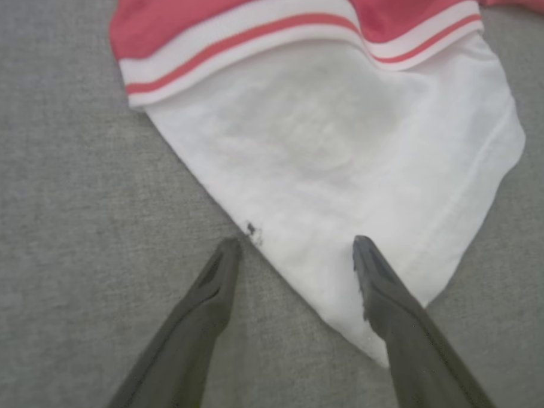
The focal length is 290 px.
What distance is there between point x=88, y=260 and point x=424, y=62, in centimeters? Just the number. 14.3
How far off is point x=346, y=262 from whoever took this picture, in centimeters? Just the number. 10.3
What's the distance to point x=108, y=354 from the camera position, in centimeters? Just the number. 8.1
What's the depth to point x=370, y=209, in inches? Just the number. 4.3
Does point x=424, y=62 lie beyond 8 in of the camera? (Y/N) N
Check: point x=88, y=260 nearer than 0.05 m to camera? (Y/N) N
